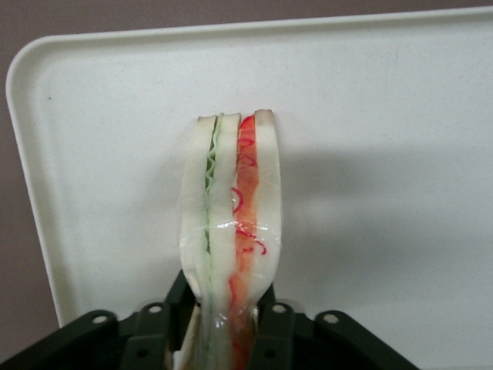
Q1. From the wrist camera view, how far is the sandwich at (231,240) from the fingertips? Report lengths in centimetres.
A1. approx. 4.8 cm

